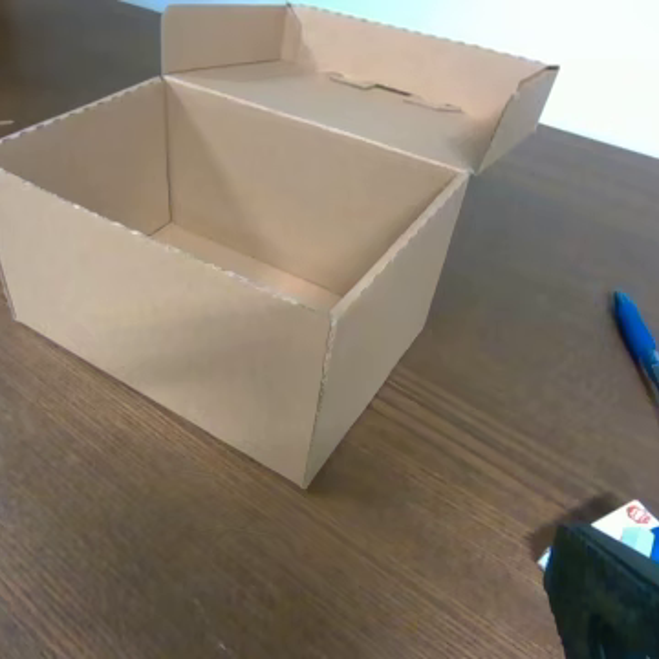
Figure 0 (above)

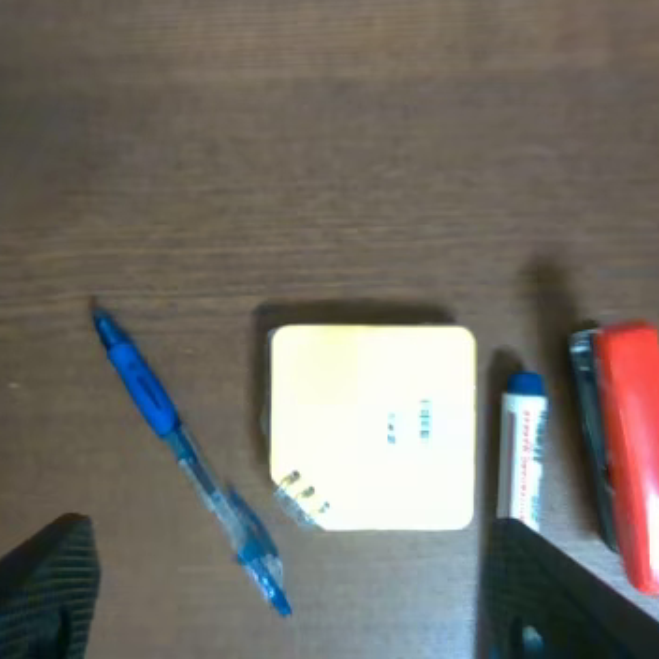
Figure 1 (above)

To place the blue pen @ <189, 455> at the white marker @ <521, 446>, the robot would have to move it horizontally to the right in the image.
